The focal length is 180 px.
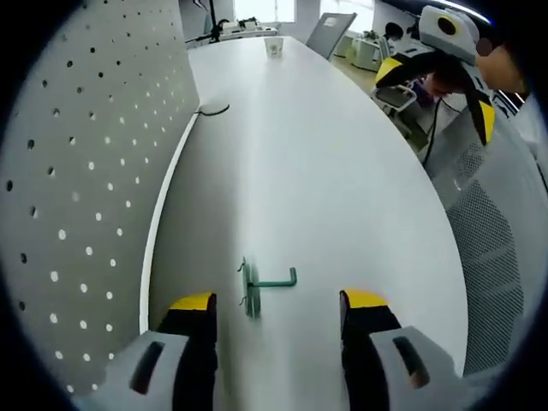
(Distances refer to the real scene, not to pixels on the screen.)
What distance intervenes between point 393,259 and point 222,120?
29.3cm

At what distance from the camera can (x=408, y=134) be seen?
134.7 centimetres

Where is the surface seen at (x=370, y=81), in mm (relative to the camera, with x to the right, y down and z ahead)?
(1613, -2209, 2235)

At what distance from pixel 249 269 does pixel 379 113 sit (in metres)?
0.354

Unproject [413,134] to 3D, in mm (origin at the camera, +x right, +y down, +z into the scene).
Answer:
(1427, -784, 1378)

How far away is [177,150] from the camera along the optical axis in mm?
210

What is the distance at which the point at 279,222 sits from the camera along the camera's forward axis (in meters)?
0.164

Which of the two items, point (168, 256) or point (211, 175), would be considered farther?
point (211, 175)

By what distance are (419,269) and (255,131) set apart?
0.261 m

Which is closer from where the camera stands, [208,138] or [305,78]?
[208,138]

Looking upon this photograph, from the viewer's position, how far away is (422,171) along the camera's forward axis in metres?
0.202

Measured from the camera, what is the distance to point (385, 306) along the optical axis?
7.5cm

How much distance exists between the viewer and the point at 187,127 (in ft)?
0.762

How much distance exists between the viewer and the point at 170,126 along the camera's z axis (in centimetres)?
18.3

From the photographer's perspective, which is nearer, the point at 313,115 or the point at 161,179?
the point at 161,179

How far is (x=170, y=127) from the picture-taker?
0.601 ft

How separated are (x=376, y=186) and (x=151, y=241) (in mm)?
249
